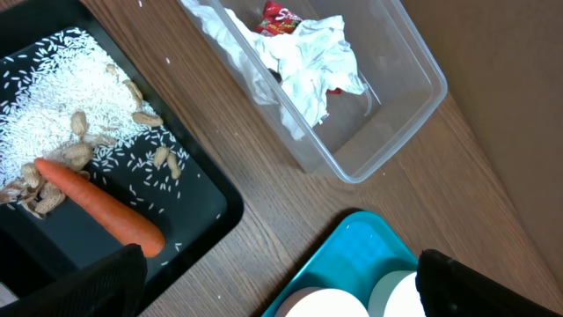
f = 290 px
How far left/right must the TCP travel to sit in line with the carrot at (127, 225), in cm? No need to be exact. 14 left
The black tray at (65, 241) is on the left or the right of the end effector? left
how far ahead along the gripper direction is the carrot
Report lengths in cm. No need to be exact. Leave out the unit. 14
fingertips to the black tray, forward component along the gripper's pointing direction only, in cm? No need to be exact. Leave out the unit. 13
